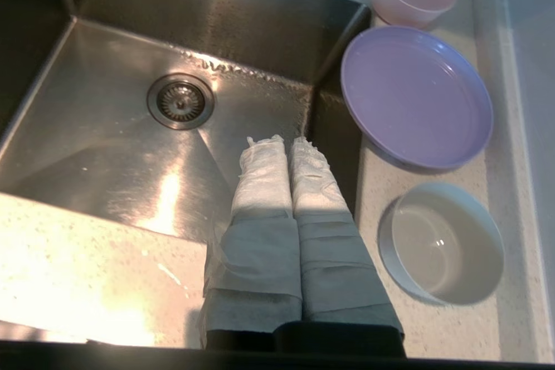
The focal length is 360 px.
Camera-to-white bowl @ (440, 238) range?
39.3 cm
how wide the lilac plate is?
19.8 cm
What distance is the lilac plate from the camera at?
44.6 cm
